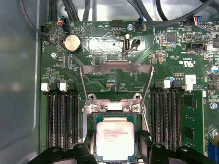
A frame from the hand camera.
**Question:** Depth of the cpu near (115, 143) from the viewer?
**Answer:** 153 mm

**Question:** Is point (106, 60) less than 400 mm away from where the picture was taken? Yes or no?
**Answer:** yes

**Question:** Compute the norm of the vector from point (135, 158) to the cpu near (115, 143).
**Answer:** 30 mm

**Question:** Next, the distance between point (64, 123) and point (143, 139).
**Answer:** 91 mm

**Question:** Tell me if point (135, 158) is nearer to the camera than 200 mm. Yes or no?
**Answer:** yes

**Question:** Report the depth value at point (129, 143).
**Answer:** 153 mm

**Question:** Estimate the camera's range to point (143, 139).
**Answer:** 129 mm

**Question:** Point (177, 125) and point (106, 60): distance?
**Answer:** 116 mm

